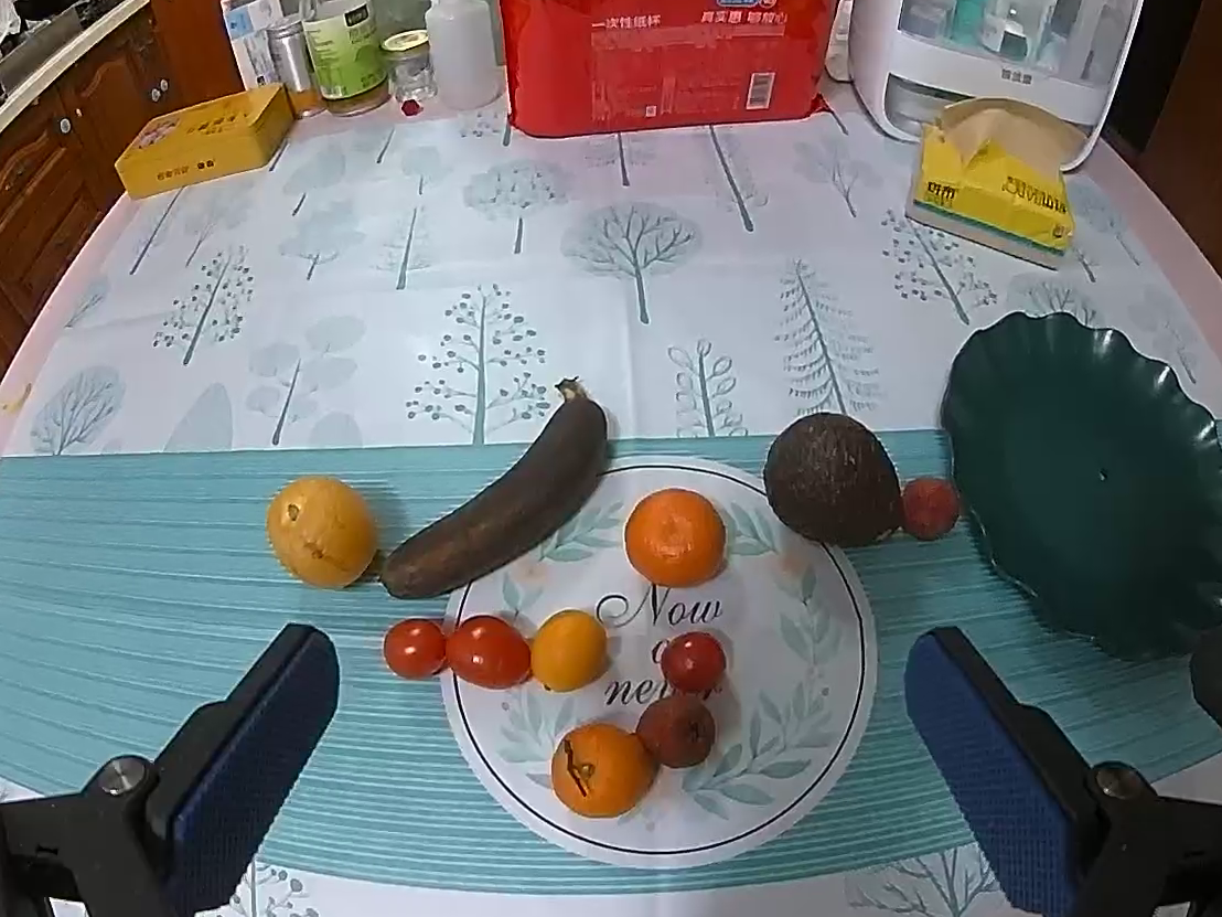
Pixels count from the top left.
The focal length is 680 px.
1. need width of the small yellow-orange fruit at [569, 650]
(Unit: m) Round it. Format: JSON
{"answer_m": 0.03}
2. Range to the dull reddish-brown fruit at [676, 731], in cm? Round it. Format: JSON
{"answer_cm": 25}
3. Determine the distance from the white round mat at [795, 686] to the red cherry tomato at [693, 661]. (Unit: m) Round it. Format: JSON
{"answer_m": 0.05}
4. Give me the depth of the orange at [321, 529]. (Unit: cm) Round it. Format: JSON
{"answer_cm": 28}
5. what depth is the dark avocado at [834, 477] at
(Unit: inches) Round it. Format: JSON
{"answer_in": 12}
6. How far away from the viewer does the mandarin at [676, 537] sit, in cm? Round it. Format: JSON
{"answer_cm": 30}
